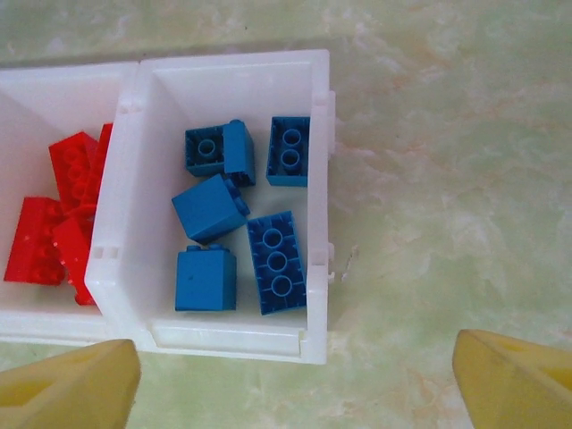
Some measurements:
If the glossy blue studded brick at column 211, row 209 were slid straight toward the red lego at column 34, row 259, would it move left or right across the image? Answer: Left.
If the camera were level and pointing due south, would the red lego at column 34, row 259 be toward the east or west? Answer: East.
